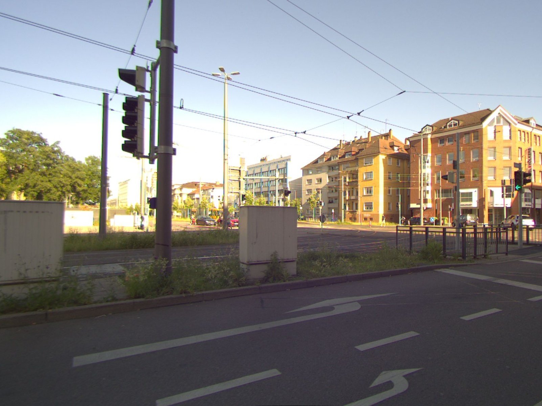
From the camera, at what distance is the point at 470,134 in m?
56.5

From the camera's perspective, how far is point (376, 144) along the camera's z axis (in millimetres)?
73365

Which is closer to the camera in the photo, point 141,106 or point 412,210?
point 141,106

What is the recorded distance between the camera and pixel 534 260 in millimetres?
8807

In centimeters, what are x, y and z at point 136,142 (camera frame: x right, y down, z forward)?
(-255, -111, 657)

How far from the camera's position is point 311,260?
8483 millimetres

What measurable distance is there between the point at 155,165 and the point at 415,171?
66.0 meters

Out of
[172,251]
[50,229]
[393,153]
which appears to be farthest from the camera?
[393,153]

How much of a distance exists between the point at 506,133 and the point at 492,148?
11.0 feet

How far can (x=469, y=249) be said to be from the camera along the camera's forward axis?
10006 mm

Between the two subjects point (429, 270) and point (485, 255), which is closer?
point (429, 270)

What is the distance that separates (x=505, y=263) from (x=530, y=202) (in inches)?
2477

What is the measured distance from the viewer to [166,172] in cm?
596

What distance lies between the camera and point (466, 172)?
56.7 m

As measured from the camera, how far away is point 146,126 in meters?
6.86

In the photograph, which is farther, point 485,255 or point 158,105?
point 485,255

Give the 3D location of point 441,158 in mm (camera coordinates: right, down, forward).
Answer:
(32228, -8021, 60762)

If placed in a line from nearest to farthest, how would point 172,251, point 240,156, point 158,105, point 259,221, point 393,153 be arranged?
1. point 158,105
2. point 259,221
3. point 172,251
4. point 240,156
5. point 393,153

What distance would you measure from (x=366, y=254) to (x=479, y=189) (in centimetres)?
5589

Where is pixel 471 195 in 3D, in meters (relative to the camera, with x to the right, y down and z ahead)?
(34.90, -1.30, 55.61)

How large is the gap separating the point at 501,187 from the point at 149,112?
59738 millimetres

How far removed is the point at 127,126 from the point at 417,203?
65.0 metres

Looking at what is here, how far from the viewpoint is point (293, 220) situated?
6.92m
